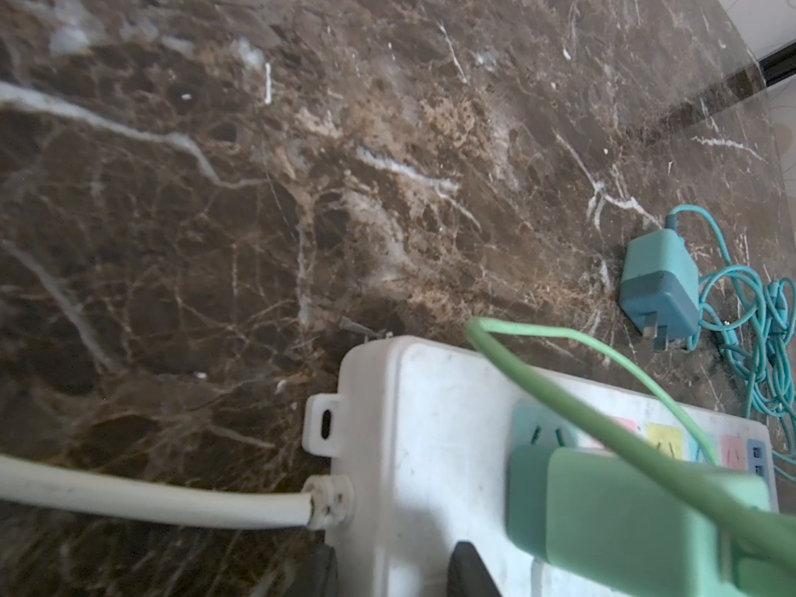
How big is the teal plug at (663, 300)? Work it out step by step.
Physical size: about 5.8 cm
Edge pixels: (638, 237), (679, 338)
Apparent size = sqrt((679 - 638)^2 + (338 - 237)^2) = 109 px
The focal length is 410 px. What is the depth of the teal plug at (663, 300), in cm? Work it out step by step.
Distance = focal length * physical size / apparent size = 410 * 5.8 / 109 = 21.8 cm
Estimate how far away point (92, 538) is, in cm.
8.3
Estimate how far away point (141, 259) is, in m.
0.095
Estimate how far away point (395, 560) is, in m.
0.089
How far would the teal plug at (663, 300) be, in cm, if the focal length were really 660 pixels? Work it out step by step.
Distance = focal length * physical size / apparent size = 660 * 5.8 / 109 = 35.1 cm
